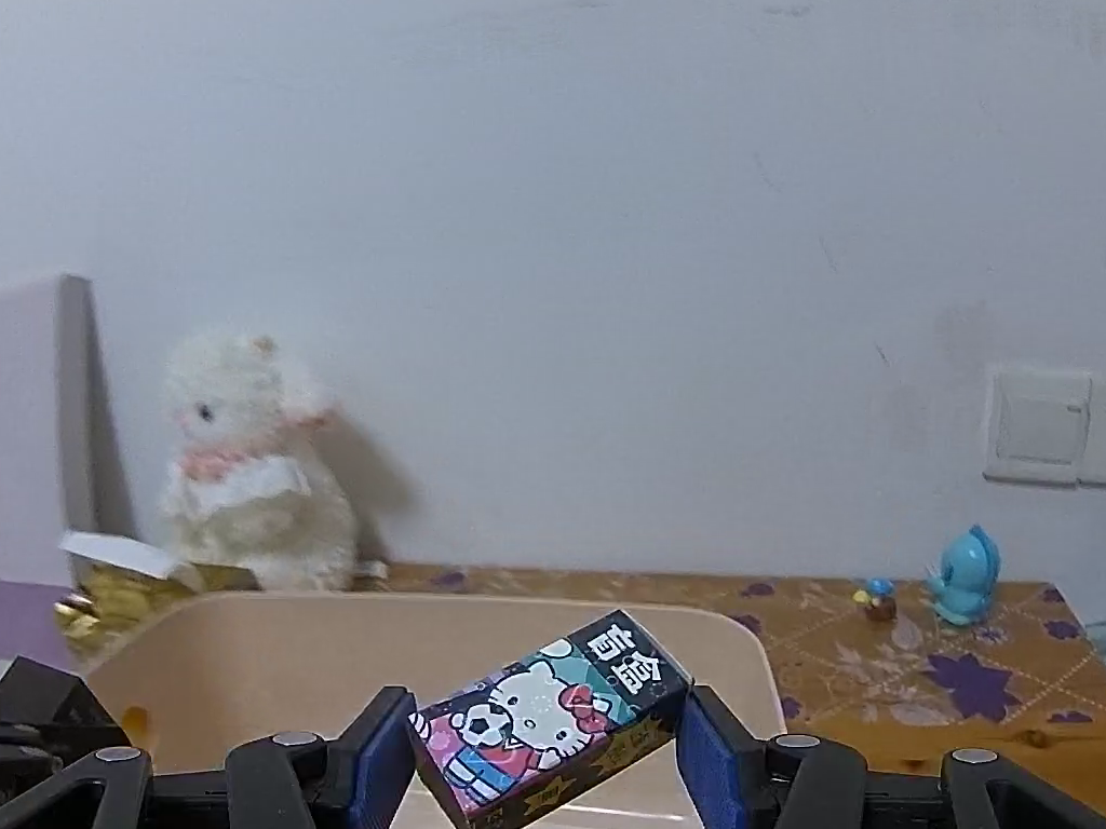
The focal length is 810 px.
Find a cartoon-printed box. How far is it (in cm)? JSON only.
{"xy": [533, 734], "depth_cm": 12.9}
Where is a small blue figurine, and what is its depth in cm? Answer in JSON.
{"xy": [965, 579], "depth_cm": 51.9}
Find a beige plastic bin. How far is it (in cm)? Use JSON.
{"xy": [227, 670], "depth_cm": 39.9}
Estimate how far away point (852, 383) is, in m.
0.56
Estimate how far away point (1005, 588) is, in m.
0.57
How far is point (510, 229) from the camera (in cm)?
57.0
